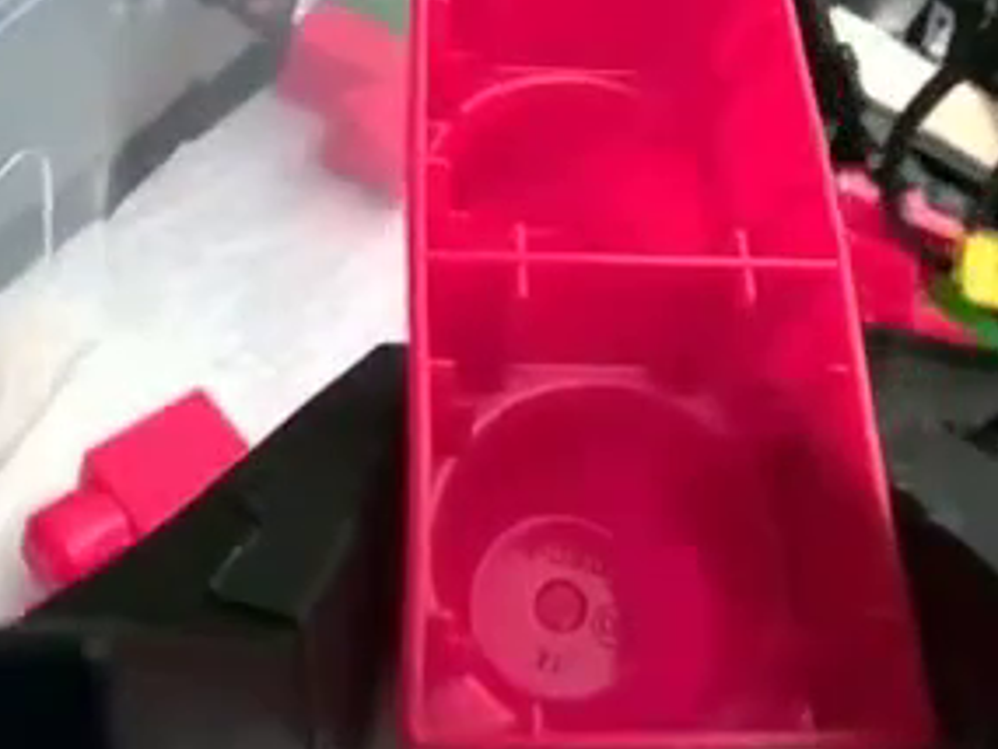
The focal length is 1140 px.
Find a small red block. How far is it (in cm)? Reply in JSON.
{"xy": [173, 453], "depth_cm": 29.5}
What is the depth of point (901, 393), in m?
0.262
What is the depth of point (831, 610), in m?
0.083
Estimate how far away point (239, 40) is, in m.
0.316
